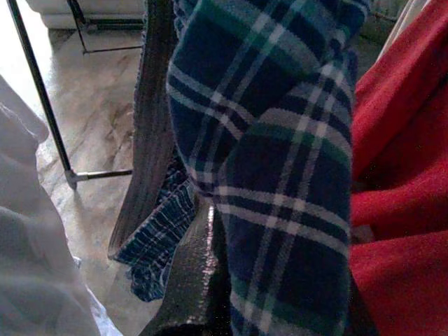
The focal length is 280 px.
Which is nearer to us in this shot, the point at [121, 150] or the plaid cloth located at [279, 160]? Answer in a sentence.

In this photo, of the point at [121, 150] and the plaid cloth located at [279, 160], the one closer to the camera is the plaid cloth located at [279, 160].

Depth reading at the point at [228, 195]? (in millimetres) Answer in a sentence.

The picture puts the point at [228, 195] at a depth of 59 millimeters.

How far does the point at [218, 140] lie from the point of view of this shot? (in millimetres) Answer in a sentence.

The picture puts the point at [218, 140] at a depth of 61 millimeters.

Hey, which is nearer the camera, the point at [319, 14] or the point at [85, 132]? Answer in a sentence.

Comparing how far the point at [319, 14] and the point at [85, 132] are from the camera, the nearer is the point at [319, 14].

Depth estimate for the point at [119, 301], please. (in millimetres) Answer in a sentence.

From where the picture was taken, the point at [119, 301] is about 665 millimeters away.

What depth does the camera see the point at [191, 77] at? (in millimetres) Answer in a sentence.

From the lens, the point at [191, 77] is about 59 millimeters away.

